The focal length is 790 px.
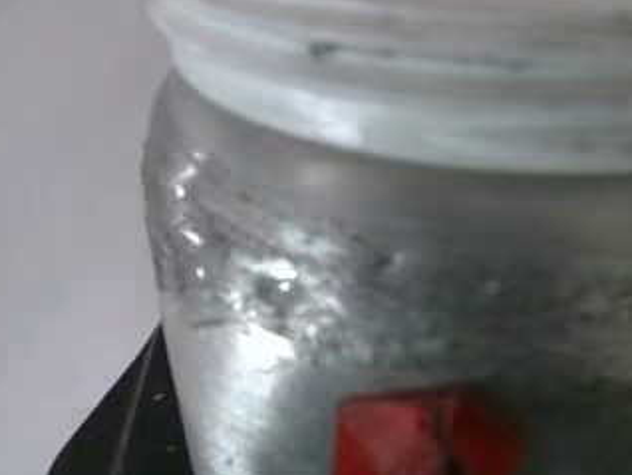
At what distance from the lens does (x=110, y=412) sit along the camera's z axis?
69 mm

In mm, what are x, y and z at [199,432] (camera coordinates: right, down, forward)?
(-9, 15, 59)

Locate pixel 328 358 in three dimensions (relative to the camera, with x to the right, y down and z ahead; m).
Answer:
(0.001, 0.008, 0.053)

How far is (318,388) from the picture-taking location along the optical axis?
0.175ft

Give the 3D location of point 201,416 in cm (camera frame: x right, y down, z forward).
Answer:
(-0.8, 1.3, 5.8)

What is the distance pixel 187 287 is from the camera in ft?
0.187

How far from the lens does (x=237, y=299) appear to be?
5.5cm

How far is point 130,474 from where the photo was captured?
0.203 feet

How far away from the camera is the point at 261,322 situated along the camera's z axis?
5.4 centimetres

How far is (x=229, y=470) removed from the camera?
0.057m

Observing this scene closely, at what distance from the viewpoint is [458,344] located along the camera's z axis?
53 millimetres

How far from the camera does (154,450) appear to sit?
64 mm
